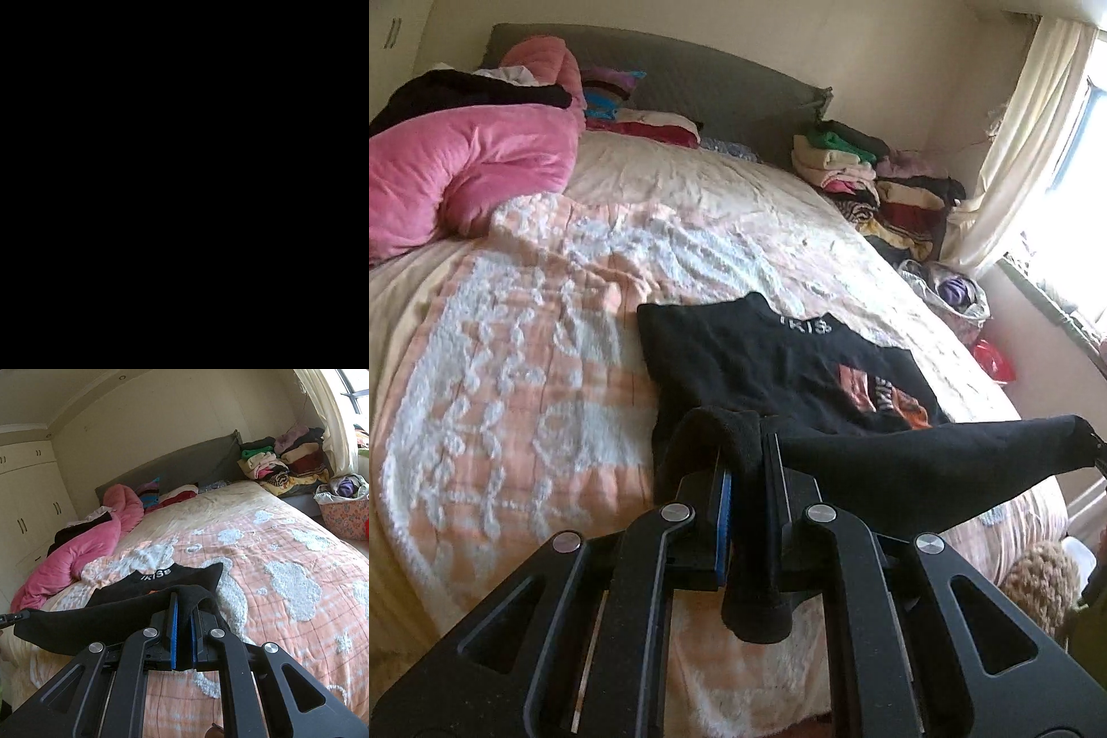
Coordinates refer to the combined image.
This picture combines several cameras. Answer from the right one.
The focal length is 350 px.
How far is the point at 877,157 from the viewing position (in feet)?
5.100

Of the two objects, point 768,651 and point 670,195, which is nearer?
point 768,651

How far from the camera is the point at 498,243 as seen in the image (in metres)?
0.371

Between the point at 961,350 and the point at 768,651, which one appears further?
the point at 961,350

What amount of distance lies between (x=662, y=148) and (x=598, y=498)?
1473mm

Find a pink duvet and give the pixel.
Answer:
(423, 176)

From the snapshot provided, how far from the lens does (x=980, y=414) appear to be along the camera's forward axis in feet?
1.605

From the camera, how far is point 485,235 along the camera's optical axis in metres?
0.390

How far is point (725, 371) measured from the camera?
32.5 cm

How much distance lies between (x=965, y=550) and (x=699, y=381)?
13.25 inches

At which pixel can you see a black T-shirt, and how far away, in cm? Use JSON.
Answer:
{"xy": [746, 352], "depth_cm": 35.9}

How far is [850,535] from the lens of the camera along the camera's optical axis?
0.219ft

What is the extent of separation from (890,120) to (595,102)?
2023 millimetres

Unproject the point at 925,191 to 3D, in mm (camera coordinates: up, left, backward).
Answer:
(1032, -1087, -1639)

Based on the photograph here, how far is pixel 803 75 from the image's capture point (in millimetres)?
1630

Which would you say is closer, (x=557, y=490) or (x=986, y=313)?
(x=557, y=490)

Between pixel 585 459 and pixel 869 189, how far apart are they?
1.845 metres

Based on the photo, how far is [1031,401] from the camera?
1.345 meters

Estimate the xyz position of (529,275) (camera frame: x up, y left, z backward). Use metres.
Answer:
(0.108, 0.245, -0.349)
